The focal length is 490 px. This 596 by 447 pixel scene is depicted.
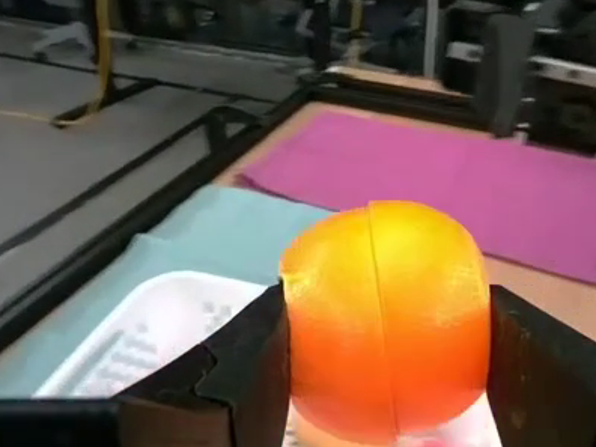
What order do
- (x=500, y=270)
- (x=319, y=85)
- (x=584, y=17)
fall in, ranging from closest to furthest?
(x=584, y=17) → (x=500, y=270) → (x=319, y=85)

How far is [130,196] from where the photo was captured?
7.235 ft

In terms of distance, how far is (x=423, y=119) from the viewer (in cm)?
68.3

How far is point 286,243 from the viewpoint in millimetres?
450

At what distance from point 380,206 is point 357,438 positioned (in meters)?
0.046

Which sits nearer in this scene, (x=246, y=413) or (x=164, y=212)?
(x=246, y=413)

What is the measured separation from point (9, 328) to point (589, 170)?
597 millimetres

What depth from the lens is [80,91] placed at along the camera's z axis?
10.764 feet

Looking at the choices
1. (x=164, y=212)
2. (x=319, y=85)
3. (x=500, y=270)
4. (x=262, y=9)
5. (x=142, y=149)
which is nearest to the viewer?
(x=500, y=270)

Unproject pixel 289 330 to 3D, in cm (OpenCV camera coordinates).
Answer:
(-0.1, 2.0, 9.2)

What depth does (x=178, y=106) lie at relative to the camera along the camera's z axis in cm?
307.1

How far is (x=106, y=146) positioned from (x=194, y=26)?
163.3 cm

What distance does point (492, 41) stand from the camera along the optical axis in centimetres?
26.9

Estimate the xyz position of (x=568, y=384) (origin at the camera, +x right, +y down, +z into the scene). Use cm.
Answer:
(3.7, 2.2, 6.4)

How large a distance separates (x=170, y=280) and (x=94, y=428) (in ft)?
0.844

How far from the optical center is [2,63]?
3755mm

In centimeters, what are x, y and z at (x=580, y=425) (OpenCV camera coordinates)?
(3.8, 2.7, 6.2)

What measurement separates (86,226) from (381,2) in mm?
1529

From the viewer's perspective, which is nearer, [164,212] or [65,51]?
[164,212]

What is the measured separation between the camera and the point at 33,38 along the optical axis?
13.771 ft

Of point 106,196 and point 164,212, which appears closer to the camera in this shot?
point 164,212

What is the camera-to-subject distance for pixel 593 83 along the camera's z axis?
0.264 meters

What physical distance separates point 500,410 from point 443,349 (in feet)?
0.056
